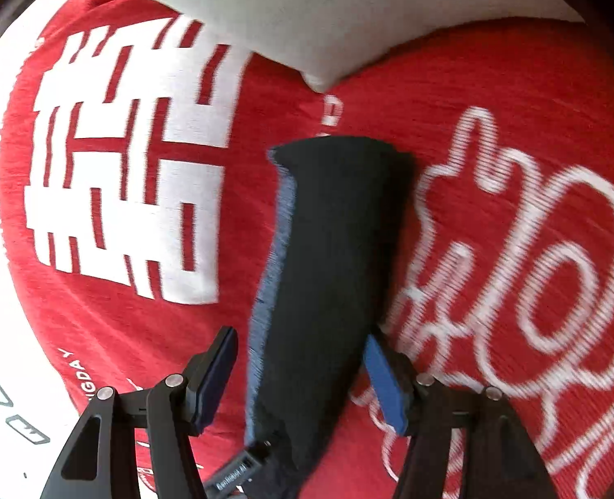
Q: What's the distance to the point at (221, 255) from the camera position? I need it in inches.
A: about 10.7 in
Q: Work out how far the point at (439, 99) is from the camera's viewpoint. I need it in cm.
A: about 9.0 cm
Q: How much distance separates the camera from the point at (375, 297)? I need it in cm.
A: about 11.6 cm
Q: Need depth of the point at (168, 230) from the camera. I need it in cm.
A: about 24.5 cm
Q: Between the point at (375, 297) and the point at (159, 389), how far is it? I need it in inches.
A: about 3.9 in
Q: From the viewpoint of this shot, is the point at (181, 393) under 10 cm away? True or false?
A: true
